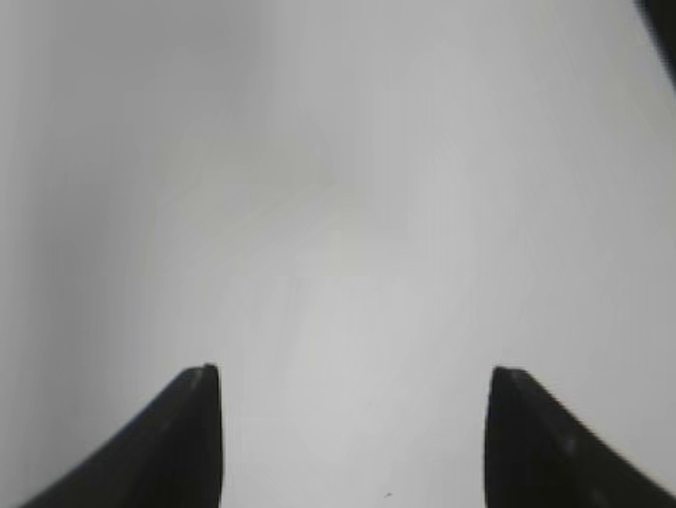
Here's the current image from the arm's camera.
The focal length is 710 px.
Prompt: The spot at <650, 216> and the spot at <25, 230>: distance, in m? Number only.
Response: 0.242

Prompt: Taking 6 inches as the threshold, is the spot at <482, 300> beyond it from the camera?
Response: yes

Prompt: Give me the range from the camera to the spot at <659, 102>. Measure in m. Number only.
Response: 0.273

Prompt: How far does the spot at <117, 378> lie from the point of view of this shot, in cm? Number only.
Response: 28.6

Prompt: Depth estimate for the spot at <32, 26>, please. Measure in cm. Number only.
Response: 25.4

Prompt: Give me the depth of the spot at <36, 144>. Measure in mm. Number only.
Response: 263

